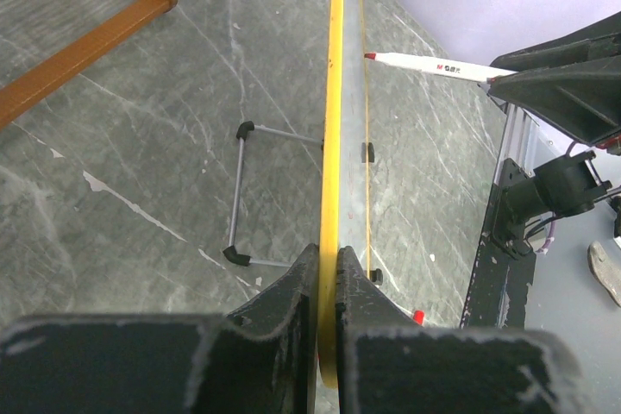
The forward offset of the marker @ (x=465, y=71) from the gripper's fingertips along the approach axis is 13 cm.
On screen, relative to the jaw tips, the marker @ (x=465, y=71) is higher.
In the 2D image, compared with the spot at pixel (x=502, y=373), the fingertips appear higher.
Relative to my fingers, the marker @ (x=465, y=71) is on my right.
